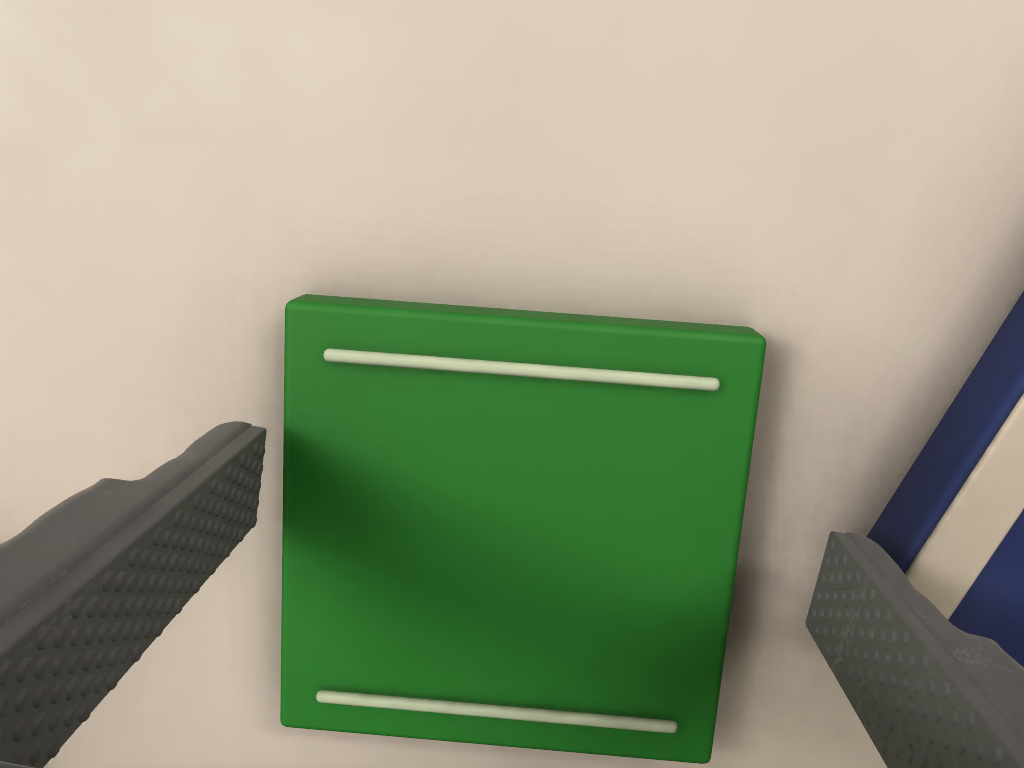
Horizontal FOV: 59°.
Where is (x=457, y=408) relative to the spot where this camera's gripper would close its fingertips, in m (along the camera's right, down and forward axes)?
(-0.019, -0.027, 0.002)

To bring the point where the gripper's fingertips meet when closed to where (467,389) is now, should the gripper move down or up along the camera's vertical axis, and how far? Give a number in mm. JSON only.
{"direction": "up", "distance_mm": 31}

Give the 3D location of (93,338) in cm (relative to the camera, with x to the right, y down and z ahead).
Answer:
(-10.4, -1.1, 22.3)

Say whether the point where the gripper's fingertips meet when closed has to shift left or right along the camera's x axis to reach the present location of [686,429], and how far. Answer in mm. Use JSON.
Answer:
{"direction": "right", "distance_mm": 34}

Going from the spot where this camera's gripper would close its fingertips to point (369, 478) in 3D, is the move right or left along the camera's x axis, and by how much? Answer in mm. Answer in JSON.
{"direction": "left", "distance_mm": 40}

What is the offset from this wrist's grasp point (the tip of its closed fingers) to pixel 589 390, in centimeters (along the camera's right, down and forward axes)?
(1.2, -3.1, -0.1)

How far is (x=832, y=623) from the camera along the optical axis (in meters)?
0.19

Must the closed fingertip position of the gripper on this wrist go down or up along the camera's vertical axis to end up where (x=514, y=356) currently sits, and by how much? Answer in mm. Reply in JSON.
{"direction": "up", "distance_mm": 39}

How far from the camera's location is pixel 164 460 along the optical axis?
0.23 metres

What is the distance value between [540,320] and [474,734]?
10.6 cm

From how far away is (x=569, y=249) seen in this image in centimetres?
21.3

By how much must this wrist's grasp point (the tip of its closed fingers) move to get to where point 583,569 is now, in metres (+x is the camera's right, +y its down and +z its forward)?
(0.011, 0.012, 0.009)

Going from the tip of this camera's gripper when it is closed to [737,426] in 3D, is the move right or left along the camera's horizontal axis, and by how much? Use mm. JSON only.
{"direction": "right", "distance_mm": 45}

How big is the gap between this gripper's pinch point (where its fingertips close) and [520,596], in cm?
2.2

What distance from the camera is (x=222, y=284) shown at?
219 mm

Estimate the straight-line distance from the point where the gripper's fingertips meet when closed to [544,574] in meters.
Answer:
0.02

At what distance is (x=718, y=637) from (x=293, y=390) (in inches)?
4.63

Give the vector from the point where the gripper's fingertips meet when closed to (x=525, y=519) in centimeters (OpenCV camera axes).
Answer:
(-0.3, -0.1, 0.7)

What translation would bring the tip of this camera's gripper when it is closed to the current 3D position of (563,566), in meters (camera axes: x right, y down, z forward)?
(0.006, 0.011, 0.009)

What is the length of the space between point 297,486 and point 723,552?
0.10m
